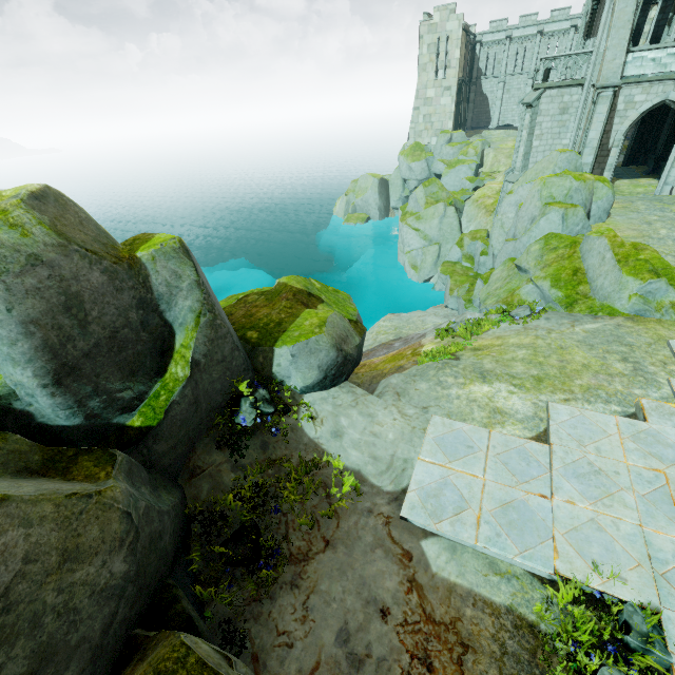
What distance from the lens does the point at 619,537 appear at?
4.90 metres

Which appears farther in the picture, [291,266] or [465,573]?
[291,266]

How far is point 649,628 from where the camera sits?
4.05 m

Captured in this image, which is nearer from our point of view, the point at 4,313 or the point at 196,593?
the point at 4,313

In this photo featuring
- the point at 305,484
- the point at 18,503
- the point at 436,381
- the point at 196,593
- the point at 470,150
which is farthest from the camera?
the point at 470,150

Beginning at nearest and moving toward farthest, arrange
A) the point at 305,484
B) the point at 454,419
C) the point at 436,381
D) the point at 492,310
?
the point at 305,484 → the point at 454,419 → the point at 436,381 → the point at 492,310

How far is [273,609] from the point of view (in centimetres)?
471

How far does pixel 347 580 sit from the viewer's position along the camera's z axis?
4.93 meters

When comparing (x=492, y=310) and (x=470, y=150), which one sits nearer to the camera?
(x=492, y=310)

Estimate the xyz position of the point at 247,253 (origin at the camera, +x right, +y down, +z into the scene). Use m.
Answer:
(-18.60, -17.30, 69.62)

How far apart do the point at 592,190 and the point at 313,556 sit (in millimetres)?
18128

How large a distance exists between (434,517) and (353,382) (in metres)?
6.55

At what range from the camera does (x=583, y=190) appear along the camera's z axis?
14719 millimetres

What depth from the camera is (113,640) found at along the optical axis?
3.13 meters

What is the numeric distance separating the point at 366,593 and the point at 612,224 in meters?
20.0

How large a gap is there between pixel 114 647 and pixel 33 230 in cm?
453

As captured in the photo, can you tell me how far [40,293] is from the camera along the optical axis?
160 inches

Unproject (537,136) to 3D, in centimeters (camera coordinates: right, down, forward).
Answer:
(1302, -1309, 2198)

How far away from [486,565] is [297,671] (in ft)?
9.49

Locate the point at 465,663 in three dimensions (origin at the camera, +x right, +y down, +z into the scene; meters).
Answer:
(1.56, 3.98, 4.11)

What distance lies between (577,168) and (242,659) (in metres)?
23.2

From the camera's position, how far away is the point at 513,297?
13.8m

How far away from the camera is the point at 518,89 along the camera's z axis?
47719mm
